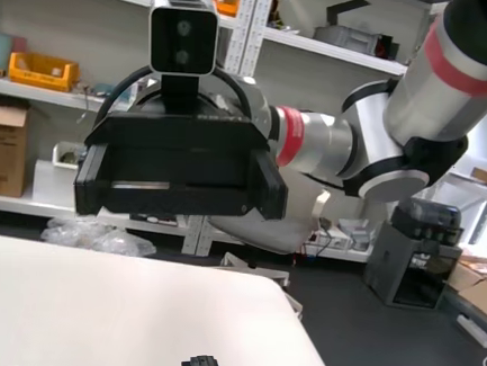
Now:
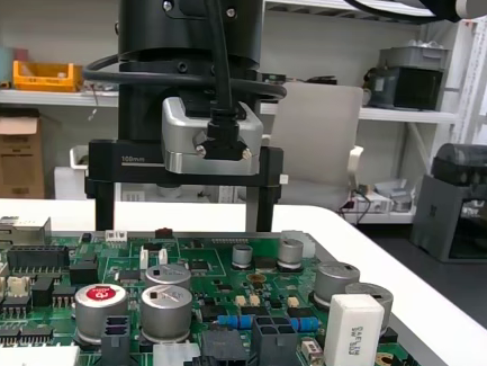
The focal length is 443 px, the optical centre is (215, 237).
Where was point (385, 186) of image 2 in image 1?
[348, 223]
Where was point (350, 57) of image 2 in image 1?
[335, 98]
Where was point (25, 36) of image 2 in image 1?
[26, 25]
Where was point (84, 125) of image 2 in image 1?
[72, 122]
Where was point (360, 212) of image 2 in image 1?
[321, 245]
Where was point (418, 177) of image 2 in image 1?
[379, 221]
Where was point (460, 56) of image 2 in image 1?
hidden
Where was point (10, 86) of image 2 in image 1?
[4, 75]
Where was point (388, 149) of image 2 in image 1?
hidden
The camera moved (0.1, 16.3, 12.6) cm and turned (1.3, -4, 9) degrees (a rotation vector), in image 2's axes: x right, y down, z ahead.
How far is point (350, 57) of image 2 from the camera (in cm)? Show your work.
In image 1: (335, 98)
Lens distortion: small
Corrected for the turn = (335, 98) rotated by (-1.3, 4, -9) degrees = (345, 87)
Disparity in y = 87 − 57 = 30 px
Pixels from centre = 87 − 237 = -150 px
Depth = (focal length × move down − pixels from centre × move ahead) / disparity = (443 × 16.3 − (-150) × 12.6) / 30 = (7220.9 − (-1890)) / 30 = 9110.9 / 30 = 303.7 cm
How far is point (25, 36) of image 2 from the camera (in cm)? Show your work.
In image 1: (26, 25)
Lens distortion: small
Corrected for the turn = (26, 25) rotated by (-1.3, 4, -9) degrees = (35, 71)
Disparity in y = 71 − 36 = 35 px
Pixels from centre = 71 − 237 = -166 px
Depth = (focal length × move down − pixels from centre × move ahead) / disparity = (443 × 16.3 − (-166) × 12.6) / 35 = (7220.9 − (-2091.6)) / 35 = 9312.5 / 35 = 266.1 cm
